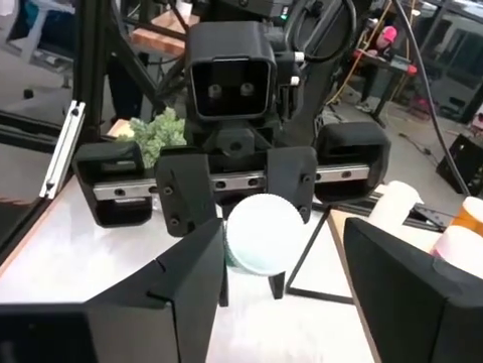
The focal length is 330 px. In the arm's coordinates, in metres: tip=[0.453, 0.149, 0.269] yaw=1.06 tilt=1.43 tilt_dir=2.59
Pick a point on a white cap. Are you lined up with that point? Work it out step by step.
White cap: pixel (263, 234)
Where the gripper would land if lowered vertically: (293, 235)
Error right in the image ≈ -0.011 m
Error up in the image ≈ -0.004 m
Image right, in the arm's axes = (cos(yaw), sin(yaw)) = (cos(1.06), sin(1.06)) = (0.489, 0.872)
Image up, in the arm's axes = (-sin(yaw), cos(yaw)) = (-0.872, 0.489)
Move = error right × image right + error up × image up = -0.011 × (0.489, 0.872) + (-0.004) × (-0.872, 0.489) = (-0.002, -0.012) m
New position = tip + move = (0.453, 0.149) + (-0.002, -0.012) = (0.451, 0.137) m
Distance to move = √((-0.002)² + (-0.012)²) = 0.012 m
Lined up (within 0.02 m)? 0.012 < 0.02, so yes
